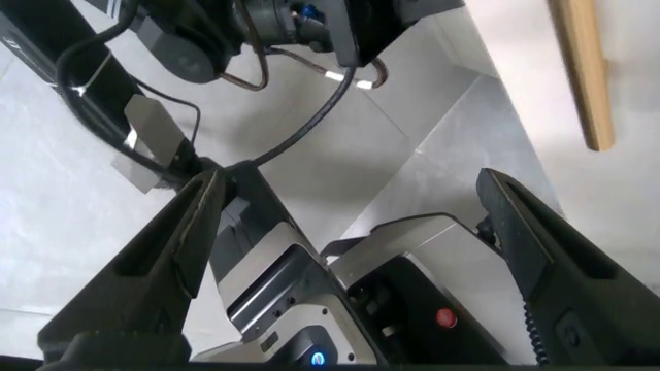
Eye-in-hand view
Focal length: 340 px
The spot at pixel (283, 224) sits 63.4cm from the camera.
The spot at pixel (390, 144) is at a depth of 93.0cm.
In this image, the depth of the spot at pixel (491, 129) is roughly 80.5cm.
